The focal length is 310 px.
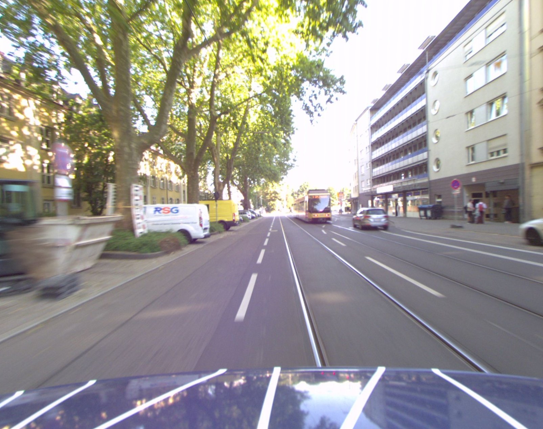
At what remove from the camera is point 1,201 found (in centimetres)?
608

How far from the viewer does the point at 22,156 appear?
71.0 ft

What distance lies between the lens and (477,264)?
25.7ft

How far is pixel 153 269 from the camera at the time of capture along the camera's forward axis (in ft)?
30.7

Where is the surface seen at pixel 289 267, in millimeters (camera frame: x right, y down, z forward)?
(530, 1516, 8784)

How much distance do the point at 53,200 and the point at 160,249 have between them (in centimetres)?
550

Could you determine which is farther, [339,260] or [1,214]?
[339,260]

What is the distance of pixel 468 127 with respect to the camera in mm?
24426

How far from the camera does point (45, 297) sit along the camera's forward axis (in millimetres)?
5529

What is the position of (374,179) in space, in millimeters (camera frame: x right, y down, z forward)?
(16788, -5702, 49526)

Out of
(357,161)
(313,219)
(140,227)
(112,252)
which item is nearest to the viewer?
(112,252)

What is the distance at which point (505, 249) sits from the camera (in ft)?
33.3

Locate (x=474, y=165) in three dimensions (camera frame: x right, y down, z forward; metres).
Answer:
(15.82, -3.77, 23.59)

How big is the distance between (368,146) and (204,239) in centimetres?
4280

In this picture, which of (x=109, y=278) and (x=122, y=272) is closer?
(x=109, y=278)

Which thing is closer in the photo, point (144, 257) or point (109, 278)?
point (109, 278)

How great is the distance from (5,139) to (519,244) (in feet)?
94.4

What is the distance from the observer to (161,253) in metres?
11.1

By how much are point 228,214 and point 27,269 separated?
18.0 meters

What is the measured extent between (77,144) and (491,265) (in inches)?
1224

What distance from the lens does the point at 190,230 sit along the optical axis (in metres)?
14.7

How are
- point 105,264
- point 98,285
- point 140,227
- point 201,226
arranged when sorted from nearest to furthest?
1. point 98,285
2. point 105,264
3. point 140,227
4. point 201,226

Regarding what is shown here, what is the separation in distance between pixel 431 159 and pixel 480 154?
733cm
